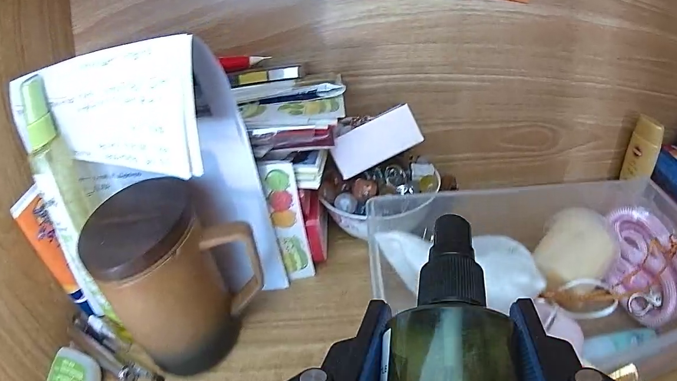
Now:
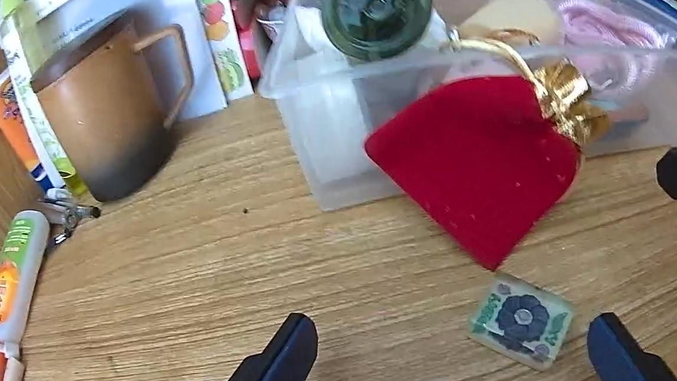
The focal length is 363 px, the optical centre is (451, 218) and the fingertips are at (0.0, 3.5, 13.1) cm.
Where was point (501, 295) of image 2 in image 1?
out of view
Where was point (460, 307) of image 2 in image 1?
out of view
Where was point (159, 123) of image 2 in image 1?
[226, 312]
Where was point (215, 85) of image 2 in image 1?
[279, 267]
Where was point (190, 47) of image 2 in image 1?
[257, 237]
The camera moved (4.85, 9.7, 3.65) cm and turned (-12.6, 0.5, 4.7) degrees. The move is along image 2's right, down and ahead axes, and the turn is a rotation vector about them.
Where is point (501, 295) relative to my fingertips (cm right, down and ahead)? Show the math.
In image 1: out of view, so can't triangulate
Depth ≈ 13.3 cm
Right of the camera = (x − centre x) × depth ÷ focal length = (501 − 451) × 13.3 ÷ 363 = 1.8 cm
Down from the camera = (y − centre y) × depth ÷ focal length = (295 − 218) × 13.3 ÷ 363 = 2.8 cm
From the fingertips = (right, down, depth) − fingertips = (1.8, 2.8, 13.3) − (0.0, 3.5, 13.1) = (1.8, -0.7, 0.2) cm
Would the fingertips close on that exact spot? yes
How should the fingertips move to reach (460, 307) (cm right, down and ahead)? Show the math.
In image 1: out of view, so can't triangulate
Depth ≈ 14.2 cm
Right of the camera = (x − centre x) × depth ÷ focal length = (460 − 451) × 14.2 ÷ 363 = 0.4 cm
Down from the camera = (y − centre y) × depth ÷ focal length = (307 − 218) × 14.2 ÷ 363 = 3.5 cm
From the fingertips = (right, down, depth) − fingertips = (0.4, 3.5, 14.2) − (0.0, 3.5, 13.1) = (0.4, 0.0, 1.1) cm
Would the fingertips close on that exact spot? maybe
